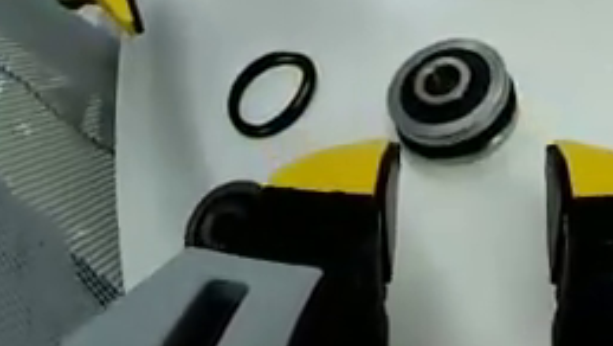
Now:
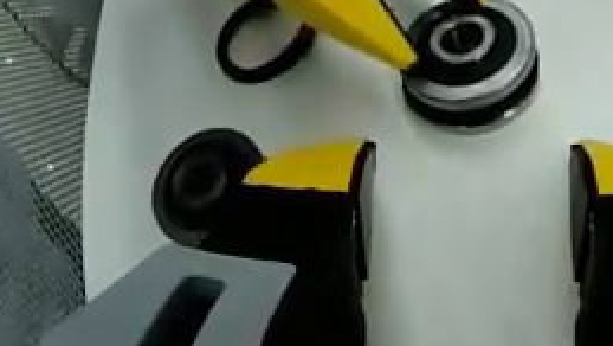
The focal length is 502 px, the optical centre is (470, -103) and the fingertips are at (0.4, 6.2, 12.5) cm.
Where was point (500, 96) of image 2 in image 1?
[481, 128]
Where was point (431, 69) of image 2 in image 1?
[417, 111]
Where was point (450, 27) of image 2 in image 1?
[431, 71]
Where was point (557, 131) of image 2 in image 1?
[536, 154]
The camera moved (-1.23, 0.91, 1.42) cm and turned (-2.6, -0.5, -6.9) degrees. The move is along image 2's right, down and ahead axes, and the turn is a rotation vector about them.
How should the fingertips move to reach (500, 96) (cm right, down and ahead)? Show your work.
Same point in image 1: (481, 128)
Lens distortion: too large to triangulate
Depth by eye ≈ 13.1 cm
Right of the camera ≈ 0.8 cm
Down from the camera ≈ 5.5 cm
From the fingertips = (right, down, depth) - fingertips = (0.8, 5.5, 13.1) - (0.4, 6.2, 12.5) = (0.4, -0.7, 0.6) cm
Between the fingers? maybe
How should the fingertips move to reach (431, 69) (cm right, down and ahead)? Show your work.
Same point in image 1: (417, 111)
Lens distortion: too large to triangulate
Depth by eye ≈ 13.8 cm
Right of the camera ≈ -1.1 cm
Down from the camera ≈ 4.9 cm
From the fingertips = (right, down, depth) - fingertips = (-1.1, 4.9, 13.8) - (0.4, 6.2, 12.5) = (-1.5, -1.3, 1.3) cm
Between the fingers? maybe
